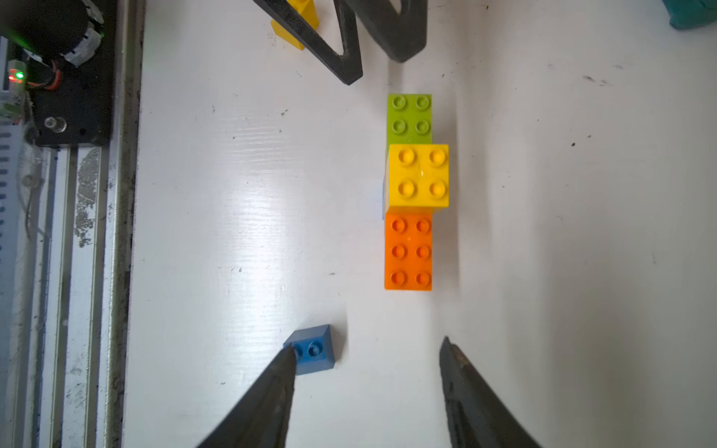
Choose one: which is farther from the gripper's fingertips, the orange brick at 409,227 or the blue brick at 310,341?
(1) the blue brick
(2) the orange brick
(1)
Is the yellow brick at 416,164 within 9 inches of the gripper fingertips along a straight line?
(1) No
(2) Yes
(2)
left or right: gripper position relative to the lime green brick at 409,125 in the image?
(1) right
(2) left
(2)
Say the robot moves its gripper 11 inches forward in the direction it's pointing. Would the fingertips end up short of where they'd be level with the lime green brick at 409,125?
(1) No
(2) Yes
(1)
If the blue brick at 310,341 were slid to the lime green brick at 409,125, which way would it move in the image, down or up?
(1) up
(2) down
(1)
